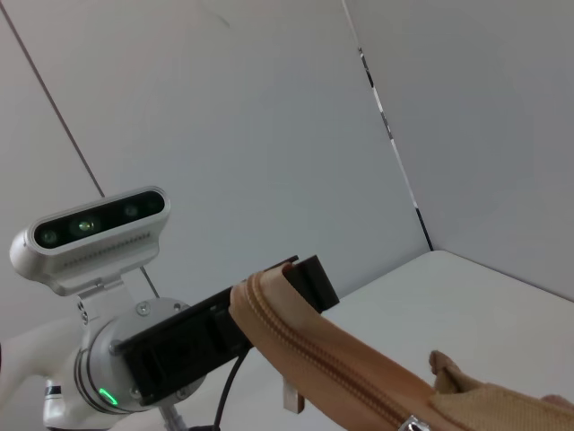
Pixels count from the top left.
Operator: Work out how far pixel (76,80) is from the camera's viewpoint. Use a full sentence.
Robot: In this image, the depth of pixel (76,80) is roughly 695 mm.
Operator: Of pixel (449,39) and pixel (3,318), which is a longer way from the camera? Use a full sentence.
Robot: Of pixel (449,39) and pixel (3,318), the one farther from the camera is pixel (3,318).
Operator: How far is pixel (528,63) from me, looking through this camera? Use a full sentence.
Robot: The estimated depth of pixel (528,63) from the camera is 515 mm.
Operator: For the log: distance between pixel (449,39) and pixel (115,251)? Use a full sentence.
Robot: Taking depth into account, pixel (449,39) and pixel (115,251) are 451 mm apart.
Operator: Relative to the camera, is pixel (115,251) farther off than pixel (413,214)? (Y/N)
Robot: N
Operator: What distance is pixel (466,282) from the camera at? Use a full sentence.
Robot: Looking through the camera, pixel (466,282) is about 716 mm away.
